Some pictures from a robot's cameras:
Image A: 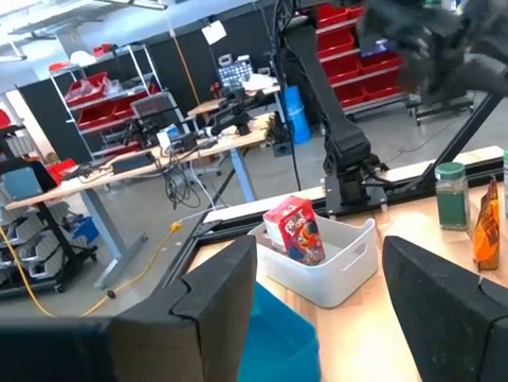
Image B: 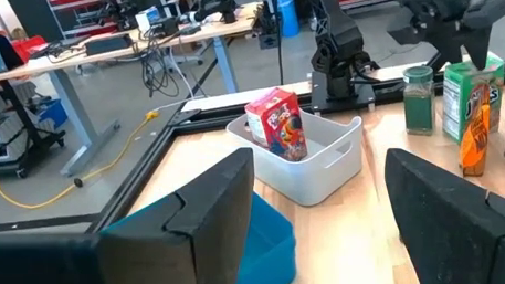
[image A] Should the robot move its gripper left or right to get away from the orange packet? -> left
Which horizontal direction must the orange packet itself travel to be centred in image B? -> left
